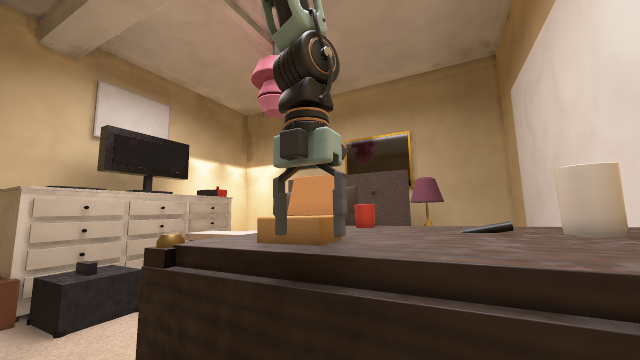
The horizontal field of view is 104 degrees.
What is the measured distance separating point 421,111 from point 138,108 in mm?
4259

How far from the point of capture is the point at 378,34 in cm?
319.5

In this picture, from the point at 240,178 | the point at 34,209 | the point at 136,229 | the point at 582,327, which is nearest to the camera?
the point at 582,327

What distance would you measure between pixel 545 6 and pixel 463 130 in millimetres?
1975

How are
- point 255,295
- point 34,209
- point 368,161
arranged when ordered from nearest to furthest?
1. point 255,295
2. point 34,209
3. point 368,161

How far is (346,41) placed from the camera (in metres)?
3.314

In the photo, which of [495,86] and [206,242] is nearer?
[206,242]

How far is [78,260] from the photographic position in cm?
242.0

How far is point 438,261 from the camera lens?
28.4cm

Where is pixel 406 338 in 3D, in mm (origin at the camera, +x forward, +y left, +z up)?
(267, -91, -167)

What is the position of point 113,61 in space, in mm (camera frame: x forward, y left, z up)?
(3471, 2825, 1621)

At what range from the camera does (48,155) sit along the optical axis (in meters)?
2.835

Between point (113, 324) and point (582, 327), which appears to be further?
point (113, 324)

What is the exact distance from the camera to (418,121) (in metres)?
4.052

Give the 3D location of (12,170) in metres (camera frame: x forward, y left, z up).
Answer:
(2.592, 3.140, 0.097)

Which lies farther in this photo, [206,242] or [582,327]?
[206,242]

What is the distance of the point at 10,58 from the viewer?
8.653ft

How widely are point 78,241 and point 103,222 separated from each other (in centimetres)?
24.8

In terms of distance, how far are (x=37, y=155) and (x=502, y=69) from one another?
5647 millimetres

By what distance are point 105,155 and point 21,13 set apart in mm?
1752

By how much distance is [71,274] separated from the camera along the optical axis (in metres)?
2.179

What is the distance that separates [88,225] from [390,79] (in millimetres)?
4467

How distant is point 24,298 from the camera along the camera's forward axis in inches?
83.42
